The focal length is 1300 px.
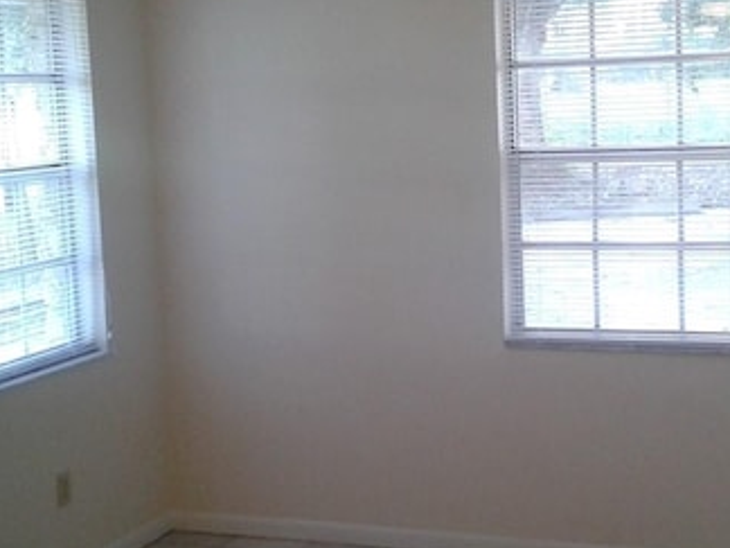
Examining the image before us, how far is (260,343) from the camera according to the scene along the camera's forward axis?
4.97 meters

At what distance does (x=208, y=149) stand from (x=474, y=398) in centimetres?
136

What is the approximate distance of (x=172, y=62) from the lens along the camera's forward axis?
4.92 meters

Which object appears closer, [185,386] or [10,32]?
[10,32]

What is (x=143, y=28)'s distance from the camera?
4.93 m

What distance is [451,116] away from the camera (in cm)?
454

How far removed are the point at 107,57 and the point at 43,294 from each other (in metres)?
0.90

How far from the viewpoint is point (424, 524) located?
4.80m

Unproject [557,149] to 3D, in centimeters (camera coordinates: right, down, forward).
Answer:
(66, -43, 444)

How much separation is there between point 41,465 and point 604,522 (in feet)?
6.33

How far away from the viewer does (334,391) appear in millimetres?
4860

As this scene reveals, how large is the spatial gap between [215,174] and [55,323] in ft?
2.75

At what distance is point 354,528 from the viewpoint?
4904 mm

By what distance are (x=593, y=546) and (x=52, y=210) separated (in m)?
2.20

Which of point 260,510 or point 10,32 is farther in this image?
point 260,510

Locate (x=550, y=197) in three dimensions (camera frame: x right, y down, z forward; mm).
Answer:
(644, -265, 4476)

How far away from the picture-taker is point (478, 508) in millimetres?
4703

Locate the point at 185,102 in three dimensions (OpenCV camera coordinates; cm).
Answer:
(-67, -65, 493)

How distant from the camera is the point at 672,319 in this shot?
4383mm

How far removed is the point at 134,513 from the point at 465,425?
130 centimetres
